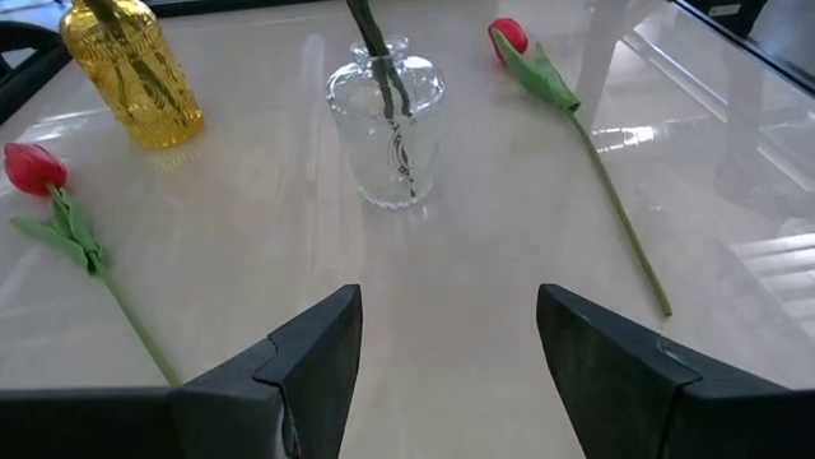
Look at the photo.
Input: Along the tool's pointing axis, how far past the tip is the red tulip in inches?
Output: around 13.2 in
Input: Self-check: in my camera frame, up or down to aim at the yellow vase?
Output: up
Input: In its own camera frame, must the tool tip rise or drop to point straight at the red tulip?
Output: up
